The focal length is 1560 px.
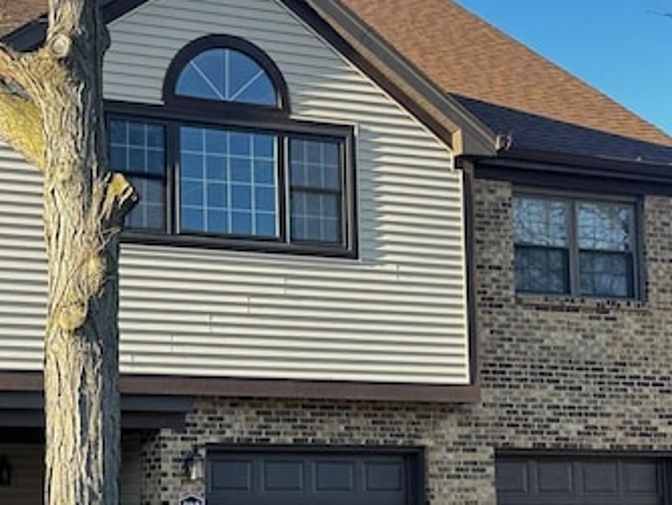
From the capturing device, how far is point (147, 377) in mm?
15327

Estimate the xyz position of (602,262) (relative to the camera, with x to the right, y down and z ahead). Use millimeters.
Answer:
(3159, 120, 18776)

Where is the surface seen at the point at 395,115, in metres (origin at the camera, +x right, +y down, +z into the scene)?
(0.65, -1.50, 17.23)

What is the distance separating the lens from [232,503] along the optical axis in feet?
53.2

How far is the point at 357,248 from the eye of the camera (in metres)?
16.7

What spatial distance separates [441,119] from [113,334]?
783 centimetres

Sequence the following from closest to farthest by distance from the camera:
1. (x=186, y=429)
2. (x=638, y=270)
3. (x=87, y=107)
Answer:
(x=87, y=107) < (x=186, y=429) < (x=638, y=270)

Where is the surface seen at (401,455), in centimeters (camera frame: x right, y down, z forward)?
(72, 223, 1722)

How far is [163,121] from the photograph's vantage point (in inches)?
629

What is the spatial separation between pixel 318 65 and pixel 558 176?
3.34m

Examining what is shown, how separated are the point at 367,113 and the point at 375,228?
1.27 metres

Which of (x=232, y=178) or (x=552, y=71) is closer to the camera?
(x=232, y=178)

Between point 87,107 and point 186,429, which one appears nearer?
point 87,107

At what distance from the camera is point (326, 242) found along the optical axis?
655 inches

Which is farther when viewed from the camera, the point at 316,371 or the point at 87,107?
the point at 316,371

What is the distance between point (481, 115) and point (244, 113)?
3707 millimetres

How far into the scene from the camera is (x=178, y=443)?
51.7 ft

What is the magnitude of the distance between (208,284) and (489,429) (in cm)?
382

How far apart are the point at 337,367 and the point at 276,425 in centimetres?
88

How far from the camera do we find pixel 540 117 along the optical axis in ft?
63.8

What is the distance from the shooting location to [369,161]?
17.0 metres

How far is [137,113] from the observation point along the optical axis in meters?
15.8

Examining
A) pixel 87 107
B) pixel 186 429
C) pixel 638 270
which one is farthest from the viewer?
pixel 638 270
